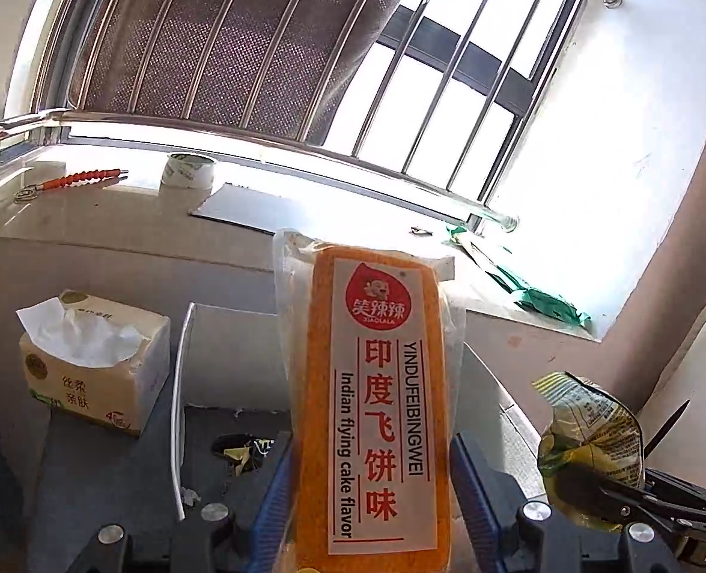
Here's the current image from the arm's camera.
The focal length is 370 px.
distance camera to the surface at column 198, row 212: 18.8 inches
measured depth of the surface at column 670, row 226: 21.0 inches
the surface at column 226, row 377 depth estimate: 12.8 inches
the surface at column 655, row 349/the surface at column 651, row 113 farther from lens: the surface at column 655, row 349
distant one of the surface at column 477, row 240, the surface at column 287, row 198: the surface at column 477, row 240
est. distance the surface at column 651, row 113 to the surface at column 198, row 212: 36.9 inches
